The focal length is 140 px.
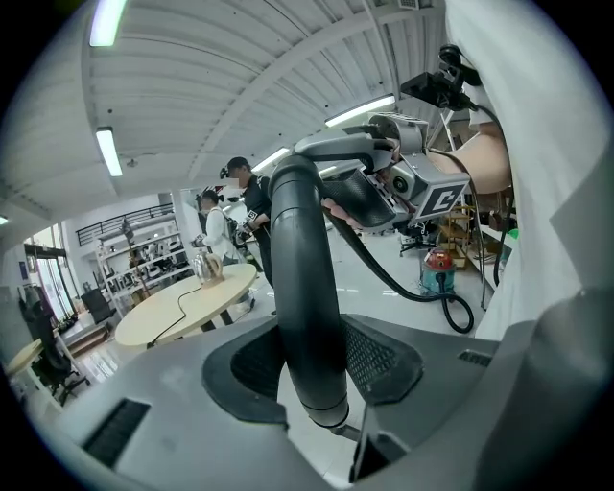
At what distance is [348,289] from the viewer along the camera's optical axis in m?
1.728

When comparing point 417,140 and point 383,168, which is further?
point 383,168

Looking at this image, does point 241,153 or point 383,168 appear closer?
point 383,168

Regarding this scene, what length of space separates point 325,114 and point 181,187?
146.36 inches

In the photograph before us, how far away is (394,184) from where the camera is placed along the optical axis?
0.469 feet

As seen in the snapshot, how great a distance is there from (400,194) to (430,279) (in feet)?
4.591

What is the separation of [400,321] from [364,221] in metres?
1.281

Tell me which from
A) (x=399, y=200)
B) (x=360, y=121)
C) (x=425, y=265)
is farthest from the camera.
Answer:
(x=360, y=121)

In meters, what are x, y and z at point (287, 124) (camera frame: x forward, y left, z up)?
(2.312, 0.466, 2.332)

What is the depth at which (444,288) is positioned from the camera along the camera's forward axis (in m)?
0.944

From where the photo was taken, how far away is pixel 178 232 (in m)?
2.794

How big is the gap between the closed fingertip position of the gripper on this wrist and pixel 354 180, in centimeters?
17.3

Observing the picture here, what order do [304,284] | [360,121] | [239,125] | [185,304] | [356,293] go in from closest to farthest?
[304,284]
[185,304]
[356,293]
[239,125]
[360,121]

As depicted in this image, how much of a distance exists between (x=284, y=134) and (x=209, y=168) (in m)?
1.992

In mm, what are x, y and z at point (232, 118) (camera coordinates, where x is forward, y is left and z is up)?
(1548, 1138, 1829)

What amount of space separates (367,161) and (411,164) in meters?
0.054

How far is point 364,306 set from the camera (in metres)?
1.343

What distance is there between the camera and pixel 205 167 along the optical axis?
2771 mm

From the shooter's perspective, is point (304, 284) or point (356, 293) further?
point (356, 293)

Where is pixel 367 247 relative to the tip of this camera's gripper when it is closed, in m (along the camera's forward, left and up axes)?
(2.946, -1.224, -0.016)

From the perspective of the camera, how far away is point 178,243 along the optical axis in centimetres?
275.9

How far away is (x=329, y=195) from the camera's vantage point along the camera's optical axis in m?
0.188

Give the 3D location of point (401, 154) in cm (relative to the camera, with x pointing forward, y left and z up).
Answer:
(12.4, -9.4, 9.5)

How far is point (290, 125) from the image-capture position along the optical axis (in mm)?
2365

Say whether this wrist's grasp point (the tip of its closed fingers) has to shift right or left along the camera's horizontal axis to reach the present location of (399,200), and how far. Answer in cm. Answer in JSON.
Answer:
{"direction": "right", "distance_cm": 9.8}

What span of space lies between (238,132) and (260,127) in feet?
1.385

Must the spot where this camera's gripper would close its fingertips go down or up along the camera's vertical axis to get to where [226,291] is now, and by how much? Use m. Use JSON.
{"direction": "down", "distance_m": 0.169}
